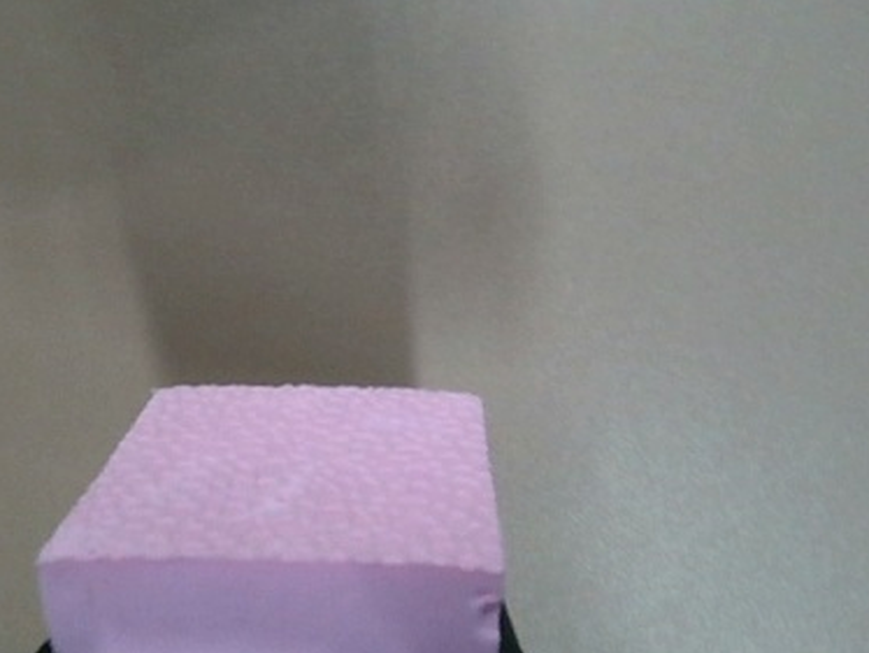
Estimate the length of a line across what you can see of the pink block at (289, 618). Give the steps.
Physical size ≈ 6.1 cm
Edges: (47, 618), (496, 618)
Size in the image = 496 - 47 = 449 px
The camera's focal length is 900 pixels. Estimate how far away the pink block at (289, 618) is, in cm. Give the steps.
Distance = focal length · physical size / size in the image = 900 · 6.1 / 449 = 12.2 cm
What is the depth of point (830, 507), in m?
0.223
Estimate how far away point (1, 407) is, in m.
0.251
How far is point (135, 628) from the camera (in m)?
0.122
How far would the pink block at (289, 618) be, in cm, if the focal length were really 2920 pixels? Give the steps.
Distance = focal length · physical size / size in the image = 2920 · 6.1 / 449 = 39.7 cm
